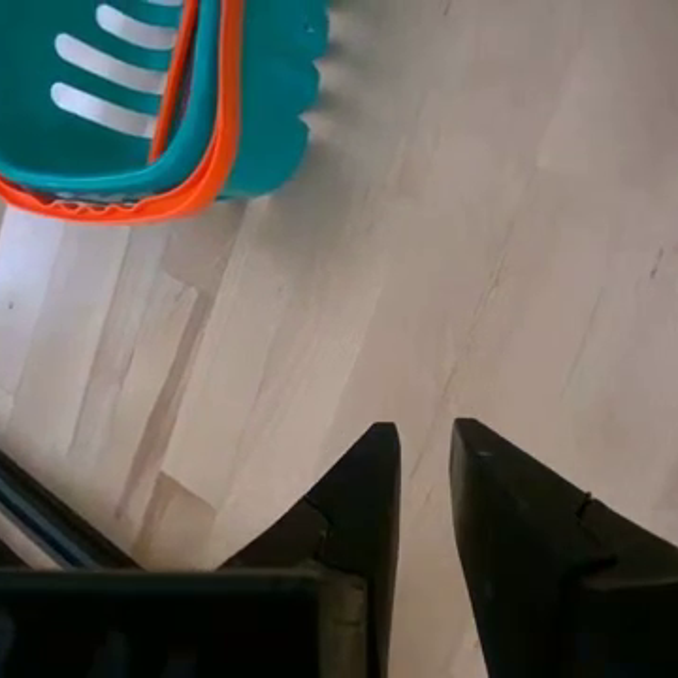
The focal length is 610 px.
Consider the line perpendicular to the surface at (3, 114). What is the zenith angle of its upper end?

88°

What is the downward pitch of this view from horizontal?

60°

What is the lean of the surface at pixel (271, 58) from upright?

3°

